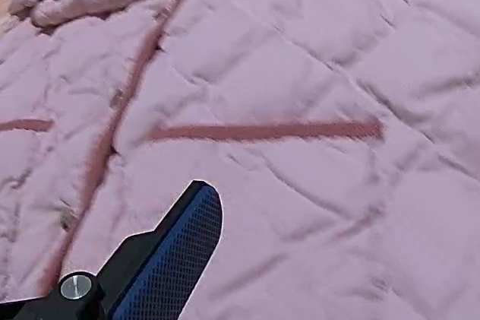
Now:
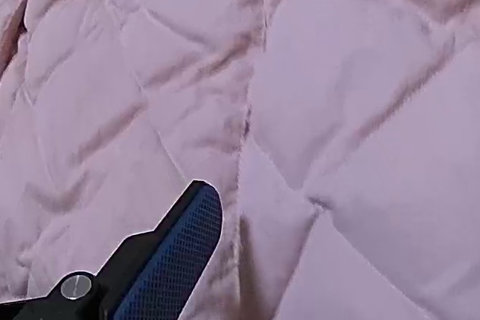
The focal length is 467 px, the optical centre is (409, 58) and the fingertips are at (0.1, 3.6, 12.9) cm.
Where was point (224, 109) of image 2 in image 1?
[366, 267]
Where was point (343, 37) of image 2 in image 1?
[459, 219]
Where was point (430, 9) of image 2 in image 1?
out of view
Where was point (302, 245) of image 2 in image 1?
out of view
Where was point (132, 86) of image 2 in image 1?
[270, 237]
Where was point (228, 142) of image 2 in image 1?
[373, 293]
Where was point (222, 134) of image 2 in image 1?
[368, 286]
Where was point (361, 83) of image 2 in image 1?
out of view
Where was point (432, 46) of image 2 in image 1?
out of view
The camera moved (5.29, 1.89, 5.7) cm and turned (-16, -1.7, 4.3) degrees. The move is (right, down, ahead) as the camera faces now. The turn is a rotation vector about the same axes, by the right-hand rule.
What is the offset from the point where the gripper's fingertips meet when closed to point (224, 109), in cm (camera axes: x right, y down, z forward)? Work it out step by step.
Match in image 1: (366, 267)
Lens distortion: noticeable, but triangulation still works here
Without the rotation = (366, 267) rotated by (16, 1.7, -4.3) degrees = (393, 126)
Parallax in x = 393 - 224 = 169 px
Pixels from centre = 393 - 409 = -16 px
Depth = (focal length * move right - pixels from centre * move ahead) / parallax = (467 * 5.29 - (-16) * 5.7) / 169 = (2470.43 - (-91.2)) / 169 = 2561.63 / 169 = 15.2 cm
Right of the camera ~ -6.4 cm
Down from the camera ~ 1.8 cm
Offset = (right, down, depth) - fingertips = (-6.4, 1.8, 15.2) - (0.1, 3.6, 12.9) = (-6.5, -1.8, 2.3) cm
If I closed now, would that point be between the fingertips? no
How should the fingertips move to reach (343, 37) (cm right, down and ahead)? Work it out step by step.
Match in image 1: (459, 219)
Lens distortion: small
Without the rotation = (459, 219) rotated by (16, 1.7, -4.3) degrees = (477, 79)
Parallax in x = 477 - 343 = 134 px
Pixels from centre = 477 - 409 = 68 px
Depth = (focal length * move right - pixels from centre * move ahead) / parallax = (467 * 5.29 - 68 * 5.7) / 134 = (2470.43 - 387.6) / 134 = 2082.83 / 134 = 15.5 cm
Right of the camera = (x - centre x) * depth / focal length = (343 - 409) * 15.5 / 467 = -2.2 cm
Down from the camera = (y - centre y) * depth / focal length = (37 - 58) * 15.5 / 467 = -0.7 cm
Offset = (right, down, depth) - fingertips = (-2.2, -0.7, 15.5) - (0.1, 3.6, 12.9) = (-2.3, -4.3, 2.6) cm
If I closed now, would that point be between the fingertips? no
